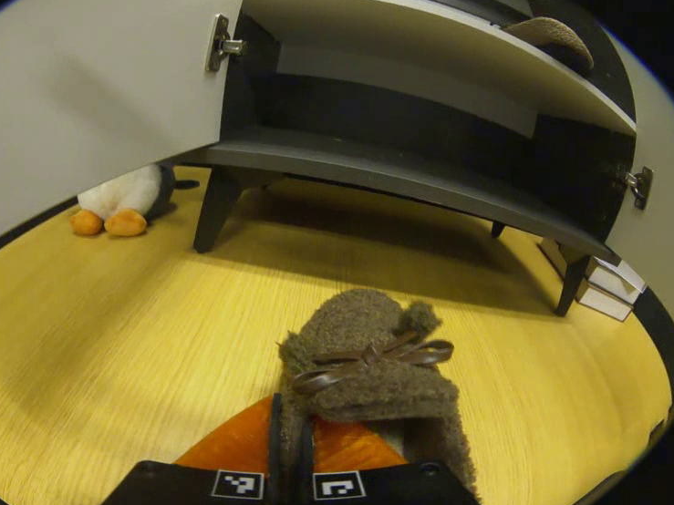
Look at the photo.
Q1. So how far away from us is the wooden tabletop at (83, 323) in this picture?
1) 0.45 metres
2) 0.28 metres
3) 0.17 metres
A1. 3

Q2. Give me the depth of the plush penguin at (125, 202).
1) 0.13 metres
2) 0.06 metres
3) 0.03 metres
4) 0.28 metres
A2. 4

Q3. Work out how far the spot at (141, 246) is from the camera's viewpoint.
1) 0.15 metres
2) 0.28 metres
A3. 2

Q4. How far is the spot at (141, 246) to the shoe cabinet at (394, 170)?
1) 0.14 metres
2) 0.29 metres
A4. 2

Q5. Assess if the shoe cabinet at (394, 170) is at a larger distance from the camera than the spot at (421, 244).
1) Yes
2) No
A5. 2

